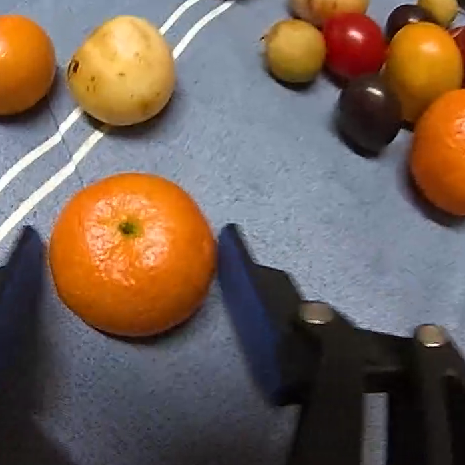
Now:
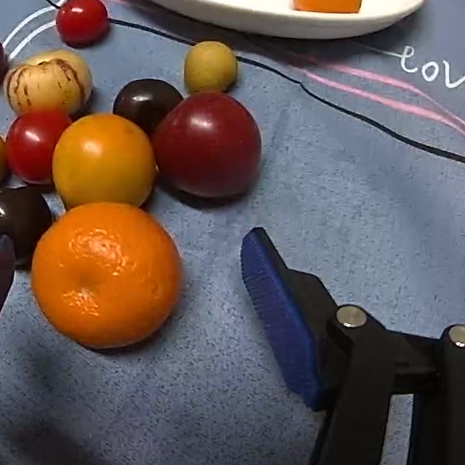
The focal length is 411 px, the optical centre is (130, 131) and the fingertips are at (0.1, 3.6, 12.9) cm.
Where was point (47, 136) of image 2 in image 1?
[367, 36]
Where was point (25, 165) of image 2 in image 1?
[349, 61]
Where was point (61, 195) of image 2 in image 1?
[400, 90]
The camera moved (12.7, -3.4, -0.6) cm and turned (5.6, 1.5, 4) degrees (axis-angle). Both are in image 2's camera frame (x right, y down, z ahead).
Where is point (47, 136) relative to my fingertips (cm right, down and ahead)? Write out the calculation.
In image 1: (367, 36)
Lens distortion: too large to triangulate
Estimated depth ≈ 15.9 cm
Right of the camera = (x − centre x) × depth / focal length = (47 − 130) × 15.9 / 411 = -3.2 cm
Down from the camera = (y − centre y) × depth / focal length = (136 − 131) × 15.9 / 411 = 0.2 cm
From the fingertips = (right, down, depth) − fingertips = (-3.2, 0.2, 15.9) − (0.1, 3.6, 12.9) = (-3.3, -3.4, 3.0) cm
Would closing now pinch that exact spot? no
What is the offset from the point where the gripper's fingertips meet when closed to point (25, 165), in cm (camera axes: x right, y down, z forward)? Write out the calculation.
In image 1: (349, 61)
Lens distortion: too large to triangulate
Estimated depth ≈ 15.9 cm
Right of the camera ≈ -4.2 cm
Down from the camera ≈ 1.4 cm
From the fingertips = (right, down, depth) − fingertips = (-4.2, 1.4, 15.9) − (0.1, 3.6, 12.9) = (-4.3, -2.2, 3.0) cm
Would closing now pinch that exact spot? no
